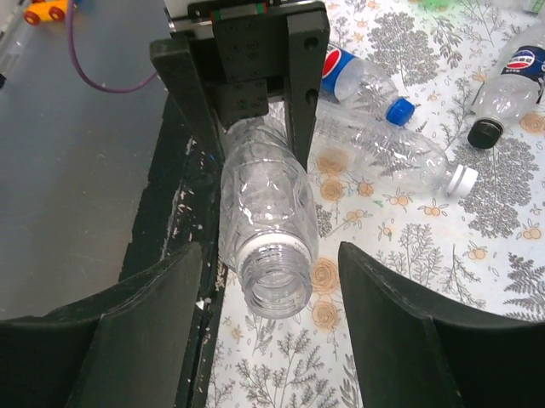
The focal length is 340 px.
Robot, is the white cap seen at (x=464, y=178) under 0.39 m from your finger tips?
Yep
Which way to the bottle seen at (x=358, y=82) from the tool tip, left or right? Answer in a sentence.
Horizontally, the bottle seen at (x=358, y=82) is offset from the gripper to the right.
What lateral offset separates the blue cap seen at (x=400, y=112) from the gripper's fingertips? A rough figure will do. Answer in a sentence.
Compared with the fingertips, the blue cap seen at (x=400, y=112) sits off to the side by 15 cm to the right.
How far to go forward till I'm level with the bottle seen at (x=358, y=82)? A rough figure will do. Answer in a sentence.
Along the tool axis, the bottle seen at (x=358, y=82) sits beyond the tool tip by 30 cm.
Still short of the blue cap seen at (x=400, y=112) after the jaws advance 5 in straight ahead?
Yep
